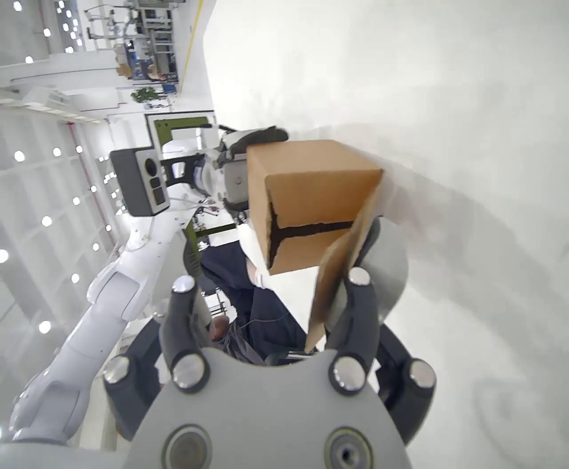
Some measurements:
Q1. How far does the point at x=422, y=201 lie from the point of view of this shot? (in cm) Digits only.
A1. 13.4

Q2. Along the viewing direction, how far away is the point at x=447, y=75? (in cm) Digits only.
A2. 10.2

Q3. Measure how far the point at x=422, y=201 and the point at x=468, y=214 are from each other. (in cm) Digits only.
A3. 2.8

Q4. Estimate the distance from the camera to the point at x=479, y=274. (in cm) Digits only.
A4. 11.2

